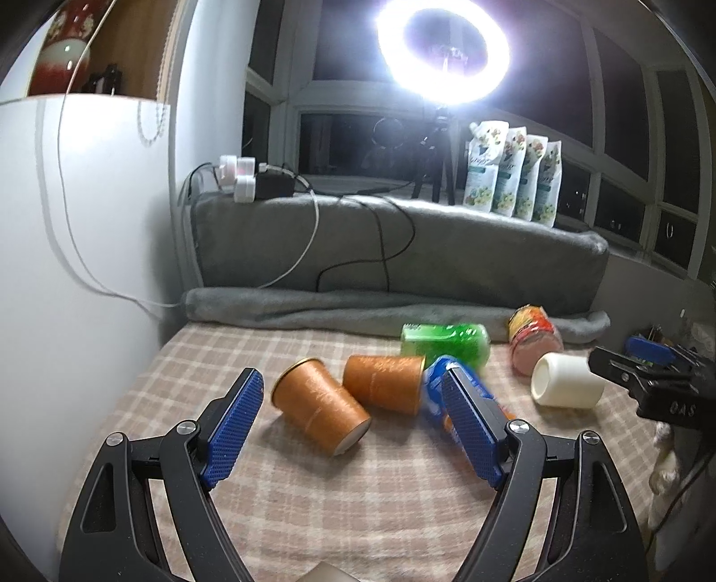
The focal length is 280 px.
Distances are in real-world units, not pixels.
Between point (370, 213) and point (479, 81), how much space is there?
0.370m

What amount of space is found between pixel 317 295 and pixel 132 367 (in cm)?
33.8

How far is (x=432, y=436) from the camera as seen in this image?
0.263 m

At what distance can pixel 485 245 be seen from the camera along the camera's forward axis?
1.359 ft

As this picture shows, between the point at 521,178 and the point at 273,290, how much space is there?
0.608 metres

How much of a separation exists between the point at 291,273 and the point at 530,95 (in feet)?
4.598

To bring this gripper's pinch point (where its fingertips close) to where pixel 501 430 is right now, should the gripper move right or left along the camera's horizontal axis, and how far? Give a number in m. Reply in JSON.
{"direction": "right", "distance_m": 0.047}

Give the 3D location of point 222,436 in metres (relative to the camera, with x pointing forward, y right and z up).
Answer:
(0.072, -0.042, -0.044)

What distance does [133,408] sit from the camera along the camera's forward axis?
23.7cm

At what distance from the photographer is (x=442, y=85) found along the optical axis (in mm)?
383

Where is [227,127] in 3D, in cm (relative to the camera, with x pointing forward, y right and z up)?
(52.8, -30.9, 41.5)

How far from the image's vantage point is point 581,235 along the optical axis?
425 mm

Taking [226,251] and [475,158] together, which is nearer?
[226,251]

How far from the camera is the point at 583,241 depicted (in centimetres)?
40.2

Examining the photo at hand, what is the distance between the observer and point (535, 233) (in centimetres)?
40.1

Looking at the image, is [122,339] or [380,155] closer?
[122,339]

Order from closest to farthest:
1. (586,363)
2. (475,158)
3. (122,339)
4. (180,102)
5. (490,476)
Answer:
(490,476) → (586,363) → (122,339) → (180,102) → (475,158)

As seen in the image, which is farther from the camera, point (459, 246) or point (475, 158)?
point (475, 158)

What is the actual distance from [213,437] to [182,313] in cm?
50.6

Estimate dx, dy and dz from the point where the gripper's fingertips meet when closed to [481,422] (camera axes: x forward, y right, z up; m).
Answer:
(-0.054, 0.042, -0.006)

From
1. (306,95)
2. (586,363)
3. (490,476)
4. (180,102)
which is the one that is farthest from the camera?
(306,95)

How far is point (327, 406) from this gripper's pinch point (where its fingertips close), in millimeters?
121

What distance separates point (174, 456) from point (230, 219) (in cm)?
42.3

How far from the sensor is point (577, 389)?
249mm

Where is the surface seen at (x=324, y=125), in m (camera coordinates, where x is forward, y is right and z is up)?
(1.017, -0.125, 0.741)

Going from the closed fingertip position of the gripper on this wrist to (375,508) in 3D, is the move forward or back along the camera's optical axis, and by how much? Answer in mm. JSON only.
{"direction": "forward", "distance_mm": 56}

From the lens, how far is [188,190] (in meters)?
0.419
